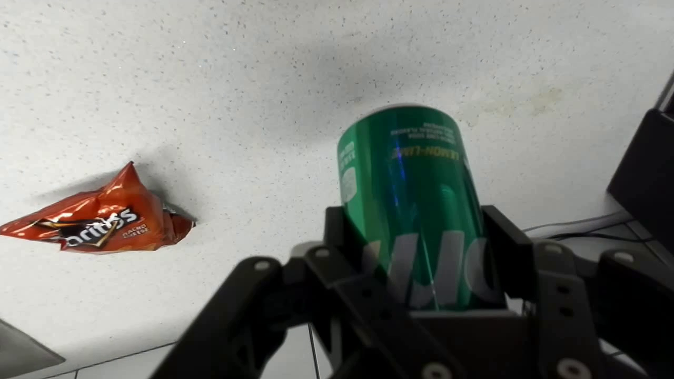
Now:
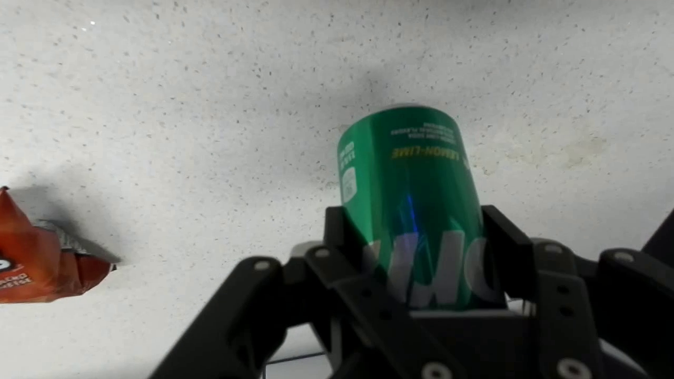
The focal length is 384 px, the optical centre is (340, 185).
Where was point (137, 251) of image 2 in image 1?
[209, 211]
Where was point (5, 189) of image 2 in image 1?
[132, 163]
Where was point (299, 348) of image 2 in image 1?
hidden
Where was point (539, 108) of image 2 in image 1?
[503, 70]
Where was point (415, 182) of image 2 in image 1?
moved
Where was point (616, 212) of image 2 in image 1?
[582, 150]
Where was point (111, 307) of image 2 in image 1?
[188, 261]
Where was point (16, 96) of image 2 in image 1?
[132, 98]
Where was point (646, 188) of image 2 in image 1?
[603, 126]
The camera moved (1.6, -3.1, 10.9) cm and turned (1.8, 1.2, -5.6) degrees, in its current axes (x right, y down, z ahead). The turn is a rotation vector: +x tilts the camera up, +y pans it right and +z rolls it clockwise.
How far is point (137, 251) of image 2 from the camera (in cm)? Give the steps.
In image 1: (209, 211)
Lens distortion: small
Corrected for the turn = (209, 211) rotated by (-1.8, -1.2, 5.6) degrees = (197, 210)
Parallax in x = 197 − 137 = 60 px
Pixels from centre = 197 − 340 = -143 px
Depth = (focal length × move right − pixels from centre × move ahead) / parallax = (384 × 1.6 − (-143) × 10.9) / 60 = (614.4 − (-1558.7)) / 60 = 2173.1 / 60 = 36.2 cm
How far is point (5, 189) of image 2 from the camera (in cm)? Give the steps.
In image 1: (132, 163)
Lens distortion: small
Corrected for the turn = (132, 163) rotated by (-1.8, -1.2, 5.6) degrees = (125, 154)
Parallax in x = 125 − 5 = 120 px
Pixels from centre = 125 − 340 = -215 px
Depth = (focal length × move right − pixels from centre × move ahead) / parallax = (384 × 1.6 − (-215) × 10.9) / 120 = (614.4 − (-2343.5)) / 120 = 2957.9 / 120 = 24.6 cm
